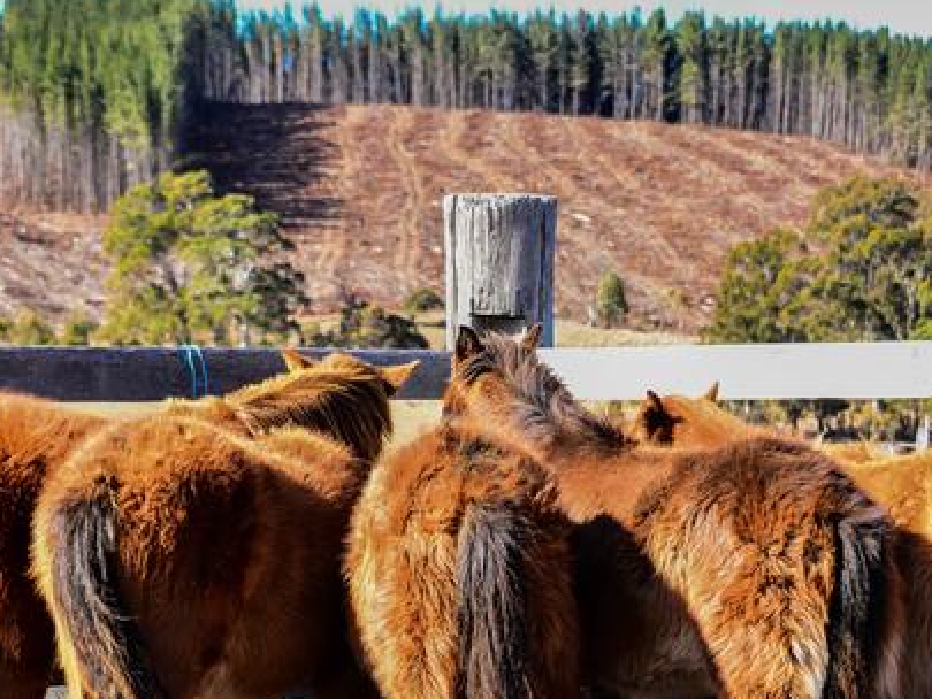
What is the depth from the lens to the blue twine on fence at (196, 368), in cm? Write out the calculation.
Edges: (188, 344), (202, 397)
True span parallel to the image plane ≈ 24.5 cm
Span in pixels = √((202 - 188)² + (397 - 344)²) = 55 px
Focal length ≈ 1410 px
Distance = focal length × true span / span in pixels = 1410 × 24.5 / 55 = 628.1 cm
